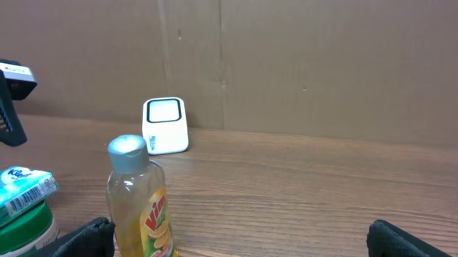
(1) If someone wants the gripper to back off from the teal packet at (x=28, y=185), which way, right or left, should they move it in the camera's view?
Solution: Right
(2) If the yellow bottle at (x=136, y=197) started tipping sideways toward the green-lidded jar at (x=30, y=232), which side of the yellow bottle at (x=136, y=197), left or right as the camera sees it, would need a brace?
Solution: Left
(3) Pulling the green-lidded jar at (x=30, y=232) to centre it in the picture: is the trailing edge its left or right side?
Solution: Left
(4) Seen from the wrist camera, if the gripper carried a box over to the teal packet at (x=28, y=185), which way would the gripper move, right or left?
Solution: Left
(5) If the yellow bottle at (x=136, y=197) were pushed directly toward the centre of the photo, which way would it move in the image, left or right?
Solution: Right
